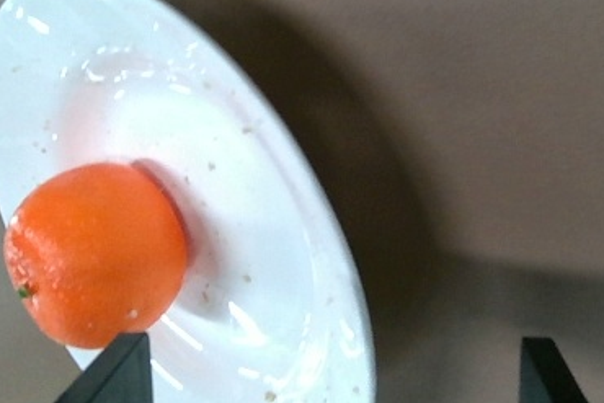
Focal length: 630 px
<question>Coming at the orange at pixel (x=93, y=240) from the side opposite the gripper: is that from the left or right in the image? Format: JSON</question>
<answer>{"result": "left"}</answer>
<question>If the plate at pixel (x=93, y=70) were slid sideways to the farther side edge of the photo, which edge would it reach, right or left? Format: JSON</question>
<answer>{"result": "right"}</answer>
